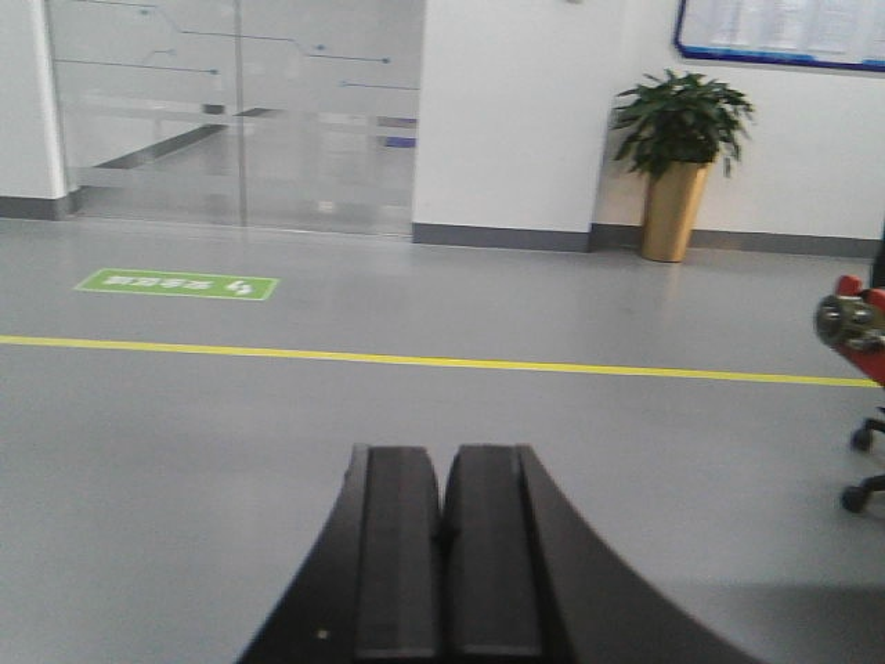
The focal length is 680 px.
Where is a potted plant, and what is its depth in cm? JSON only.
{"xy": [686, 118], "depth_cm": 321.5}
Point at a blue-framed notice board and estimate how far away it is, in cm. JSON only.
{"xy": [812, 33], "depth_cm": 350.4}
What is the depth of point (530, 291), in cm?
299.2
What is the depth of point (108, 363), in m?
2.099
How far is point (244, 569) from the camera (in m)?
1.346
